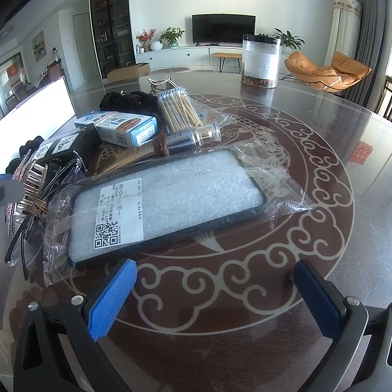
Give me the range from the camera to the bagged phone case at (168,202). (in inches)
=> 5.3
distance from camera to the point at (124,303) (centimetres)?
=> 10.0
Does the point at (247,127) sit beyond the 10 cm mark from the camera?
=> yes
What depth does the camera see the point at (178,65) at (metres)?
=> 2.311
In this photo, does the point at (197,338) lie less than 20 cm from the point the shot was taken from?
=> yes
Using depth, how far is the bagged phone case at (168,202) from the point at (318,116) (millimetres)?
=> 293
